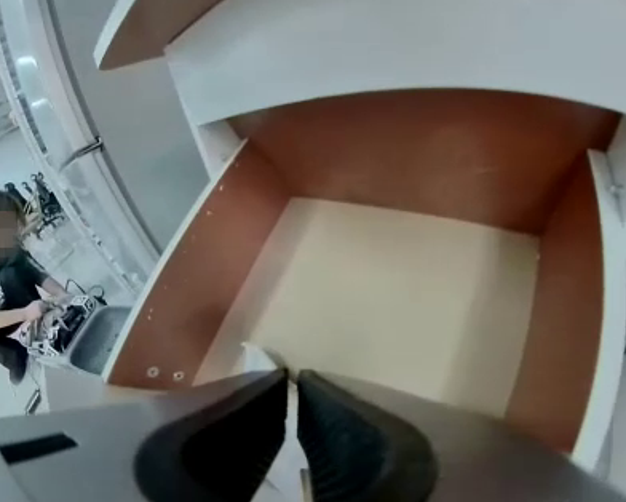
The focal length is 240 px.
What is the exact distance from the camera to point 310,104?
16.8cm

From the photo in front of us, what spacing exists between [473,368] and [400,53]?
0.685 ft

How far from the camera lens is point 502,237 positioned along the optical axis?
0.615 feet

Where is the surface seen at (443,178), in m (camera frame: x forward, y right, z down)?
(0.174, 0.101, -0.056)

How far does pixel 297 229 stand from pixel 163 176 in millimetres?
405

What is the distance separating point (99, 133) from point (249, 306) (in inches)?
17.61

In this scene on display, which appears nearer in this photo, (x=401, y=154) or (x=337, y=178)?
(x=401, y=154)

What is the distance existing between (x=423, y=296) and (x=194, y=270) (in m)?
0.216

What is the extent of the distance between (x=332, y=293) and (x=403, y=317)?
0.070 m

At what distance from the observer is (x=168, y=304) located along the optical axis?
0.207 m

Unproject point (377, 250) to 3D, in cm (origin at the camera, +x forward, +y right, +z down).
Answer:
(23.5, 6.3, -0.1)

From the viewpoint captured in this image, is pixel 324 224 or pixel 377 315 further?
pixel 324 224

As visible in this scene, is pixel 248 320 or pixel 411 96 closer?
pixel 411 96

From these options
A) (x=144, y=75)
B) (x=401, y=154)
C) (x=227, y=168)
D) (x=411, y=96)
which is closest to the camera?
(x=411, y=96)

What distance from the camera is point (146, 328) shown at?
19.1 cm

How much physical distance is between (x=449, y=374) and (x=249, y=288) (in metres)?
0.219

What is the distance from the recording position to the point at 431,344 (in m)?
0.182

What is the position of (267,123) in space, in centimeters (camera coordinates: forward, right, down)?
(20.5, -4.0, -11.6)

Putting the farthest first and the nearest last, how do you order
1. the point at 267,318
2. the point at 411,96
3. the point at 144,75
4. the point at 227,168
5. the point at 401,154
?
the point at 144,75 → the point at 267,318 → the point at 227,168 → the point at 401,154 → the point at 411,96

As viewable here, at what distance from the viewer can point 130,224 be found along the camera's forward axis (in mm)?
450

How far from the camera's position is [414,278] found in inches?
8.25

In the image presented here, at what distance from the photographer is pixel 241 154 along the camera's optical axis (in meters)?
0.235

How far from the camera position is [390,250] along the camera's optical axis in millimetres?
229
